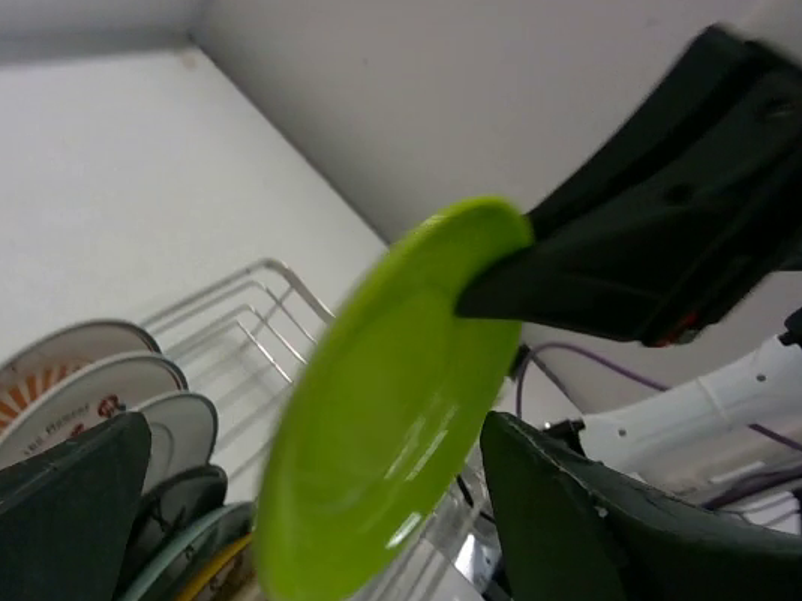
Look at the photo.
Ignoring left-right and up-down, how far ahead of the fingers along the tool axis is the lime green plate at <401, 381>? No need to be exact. Along the tool axis, the lime green plate at <401, 381> sits beyond the tool tip by 5cm.
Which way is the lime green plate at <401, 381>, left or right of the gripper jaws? With the gripper as reference, the lime green plate at <401, 381> sits to the right.
